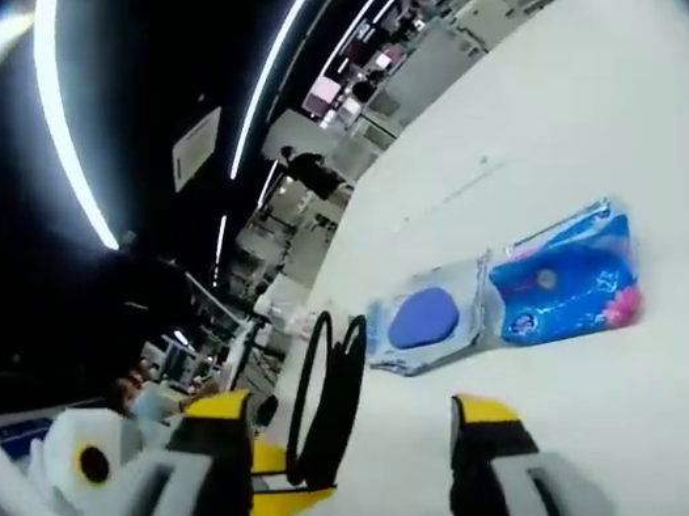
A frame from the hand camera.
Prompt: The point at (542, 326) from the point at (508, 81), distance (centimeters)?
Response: 52.4 cm

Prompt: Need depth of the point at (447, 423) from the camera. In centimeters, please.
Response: 20.7 cm

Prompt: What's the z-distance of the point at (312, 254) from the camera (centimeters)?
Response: 535.4 cm

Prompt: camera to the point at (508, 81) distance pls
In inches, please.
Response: 16.1 in

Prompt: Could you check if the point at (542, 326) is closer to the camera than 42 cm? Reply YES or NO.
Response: YES

